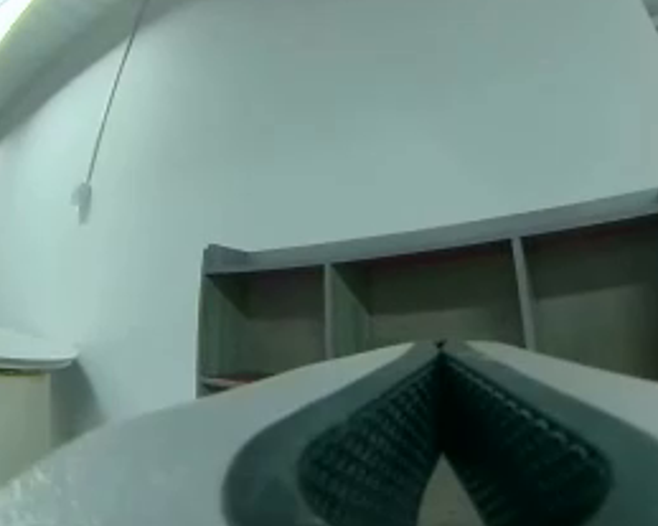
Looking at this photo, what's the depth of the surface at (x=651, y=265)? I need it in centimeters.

Around 47.3 cm.

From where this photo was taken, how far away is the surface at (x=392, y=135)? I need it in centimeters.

Depth: 76.0 cm.

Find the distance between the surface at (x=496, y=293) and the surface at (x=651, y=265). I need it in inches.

Best guess: 10.2 in.

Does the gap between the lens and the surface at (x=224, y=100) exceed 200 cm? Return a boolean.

False

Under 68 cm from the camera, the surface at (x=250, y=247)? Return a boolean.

False

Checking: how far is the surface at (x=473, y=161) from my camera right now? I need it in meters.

About 0.657 m from the camera.

